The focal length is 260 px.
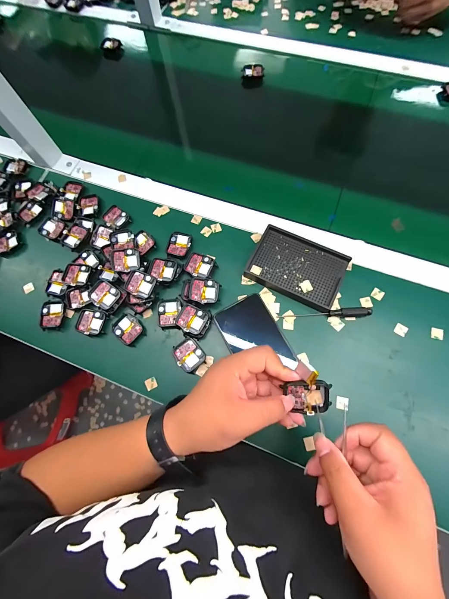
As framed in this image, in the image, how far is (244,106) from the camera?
86.1 centimetres

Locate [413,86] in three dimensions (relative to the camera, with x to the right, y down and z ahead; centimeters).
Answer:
(38.3, -43.0, 51.6)

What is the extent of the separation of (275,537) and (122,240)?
0.43m

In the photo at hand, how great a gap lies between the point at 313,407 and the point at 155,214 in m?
0.39

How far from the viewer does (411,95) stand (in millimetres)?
518

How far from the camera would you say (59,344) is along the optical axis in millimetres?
397

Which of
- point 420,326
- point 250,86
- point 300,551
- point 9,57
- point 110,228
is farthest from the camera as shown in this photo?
point 9,57

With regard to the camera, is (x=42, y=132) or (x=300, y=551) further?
(x=42, y=132)

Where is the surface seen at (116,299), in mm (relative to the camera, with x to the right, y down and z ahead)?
(-168, 0, 396)

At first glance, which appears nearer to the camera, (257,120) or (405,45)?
(405,45)

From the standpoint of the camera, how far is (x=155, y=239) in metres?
0.42

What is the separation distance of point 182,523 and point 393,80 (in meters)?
0.79

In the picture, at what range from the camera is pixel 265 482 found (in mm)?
278

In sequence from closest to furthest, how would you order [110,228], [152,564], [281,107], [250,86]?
1. [152,564]
2. [110,228]
3. [250,86]
4. [281,107]

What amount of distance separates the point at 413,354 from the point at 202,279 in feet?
1.04

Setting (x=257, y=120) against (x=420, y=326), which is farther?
(x=257, y=120)

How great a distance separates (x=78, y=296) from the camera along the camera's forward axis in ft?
1.33

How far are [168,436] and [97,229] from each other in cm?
35.5

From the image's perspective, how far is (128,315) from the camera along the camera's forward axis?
0.39m

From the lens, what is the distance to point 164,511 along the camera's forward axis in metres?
0.21

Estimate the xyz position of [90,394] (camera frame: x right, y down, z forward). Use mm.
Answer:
(-553, 393, 1052)

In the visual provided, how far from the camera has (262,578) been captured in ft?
0.65

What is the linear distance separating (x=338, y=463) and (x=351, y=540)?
2.02 inches
